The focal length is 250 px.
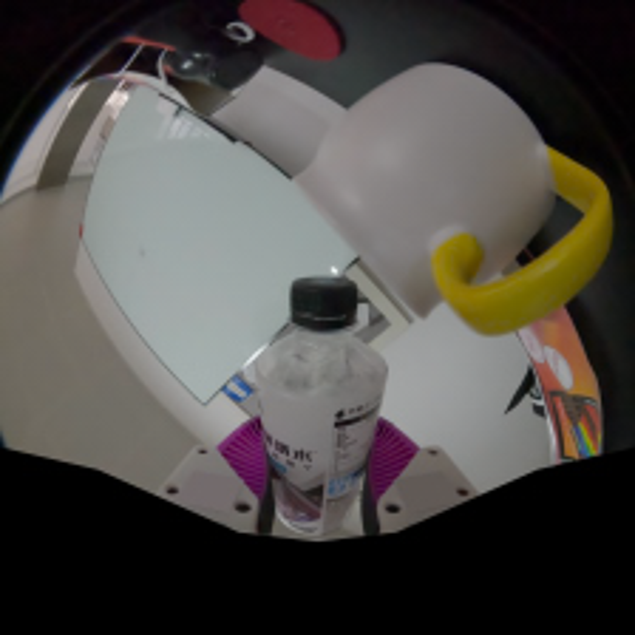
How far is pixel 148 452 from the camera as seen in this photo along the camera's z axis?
126.2 cm

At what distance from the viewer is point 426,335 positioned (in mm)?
986

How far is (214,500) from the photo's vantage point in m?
0.064

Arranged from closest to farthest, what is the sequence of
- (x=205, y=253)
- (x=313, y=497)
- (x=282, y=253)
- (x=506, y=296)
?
(x=506, y=296)
(x=313, y=497)
(x=282, y=253)
(x=205, y=253)

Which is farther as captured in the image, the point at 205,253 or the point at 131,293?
the point at 131,293

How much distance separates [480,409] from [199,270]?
1.435m

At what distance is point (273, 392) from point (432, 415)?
130.0 centimetres

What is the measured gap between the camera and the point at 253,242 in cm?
54.8

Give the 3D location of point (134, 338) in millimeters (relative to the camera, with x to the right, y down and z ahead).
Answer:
(-1271, 153, 1365)

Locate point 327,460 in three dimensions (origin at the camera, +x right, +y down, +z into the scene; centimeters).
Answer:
(0.4, 6.1, 9.3)

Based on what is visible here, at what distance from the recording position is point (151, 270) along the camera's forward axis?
68.6cm

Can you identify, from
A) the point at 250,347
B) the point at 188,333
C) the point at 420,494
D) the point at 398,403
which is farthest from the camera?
the point at 398,403

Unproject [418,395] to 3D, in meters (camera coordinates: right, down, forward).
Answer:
(0.488, 0.384, 1.099)

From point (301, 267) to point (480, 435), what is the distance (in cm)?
143.4

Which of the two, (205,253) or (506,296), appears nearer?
(506,296)

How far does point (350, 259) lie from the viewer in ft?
1.668

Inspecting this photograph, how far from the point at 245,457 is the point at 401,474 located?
0.229 ft

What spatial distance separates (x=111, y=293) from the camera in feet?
2.728

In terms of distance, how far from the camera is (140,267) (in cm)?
69.8

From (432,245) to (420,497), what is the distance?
8.6cm

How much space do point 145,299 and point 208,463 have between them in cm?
89.8

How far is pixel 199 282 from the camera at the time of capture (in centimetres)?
64.3

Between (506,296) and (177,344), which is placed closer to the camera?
(506,296)
